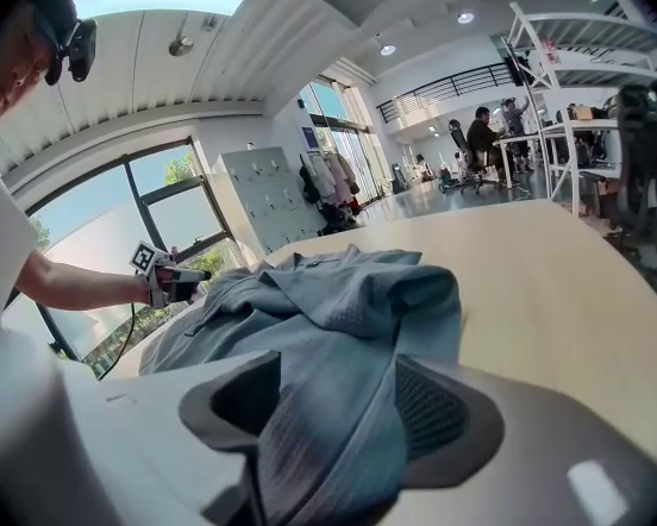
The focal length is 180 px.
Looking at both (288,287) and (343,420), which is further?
(288,287)

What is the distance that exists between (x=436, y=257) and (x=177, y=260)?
8.478ft

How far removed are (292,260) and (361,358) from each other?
0.38 m

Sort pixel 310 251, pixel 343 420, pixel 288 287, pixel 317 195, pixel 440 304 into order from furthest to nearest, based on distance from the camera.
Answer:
1. pixel 317 195
2. pixel 310 251
3. pixel 288 287
4. pixel 440 304
5. pixel 343 420

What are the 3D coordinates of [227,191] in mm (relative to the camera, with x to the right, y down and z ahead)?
(-1170, -838, 1868)

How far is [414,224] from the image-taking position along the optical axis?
16.54 inches

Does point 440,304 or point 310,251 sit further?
point 310,251

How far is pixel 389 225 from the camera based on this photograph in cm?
48.8

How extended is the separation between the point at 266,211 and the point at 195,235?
3.387ft

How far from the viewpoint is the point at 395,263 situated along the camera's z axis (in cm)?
22.7

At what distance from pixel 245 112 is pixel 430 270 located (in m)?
3.36

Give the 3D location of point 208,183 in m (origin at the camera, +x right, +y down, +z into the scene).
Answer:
(-1.652, -1.094, 2.121)

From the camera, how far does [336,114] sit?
4.31 meters

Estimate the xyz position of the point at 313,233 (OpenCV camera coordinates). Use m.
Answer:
(-0.216, -0.422, 2.573)

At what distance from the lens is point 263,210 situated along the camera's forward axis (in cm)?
201.5

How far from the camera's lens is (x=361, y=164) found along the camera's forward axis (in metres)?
4.87

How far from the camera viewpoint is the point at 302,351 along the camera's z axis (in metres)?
0.14

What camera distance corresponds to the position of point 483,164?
1917mm

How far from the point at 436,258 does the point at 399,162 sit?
6.52m

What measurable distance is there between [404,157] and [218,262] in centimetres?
621.3

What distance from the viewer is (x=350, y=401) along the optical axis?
9.4 cm

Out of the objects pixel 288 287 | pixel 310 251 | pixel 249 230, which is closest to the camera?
pixel 288 287

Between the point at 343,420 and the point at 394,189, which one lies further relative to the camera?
the point at 394,189
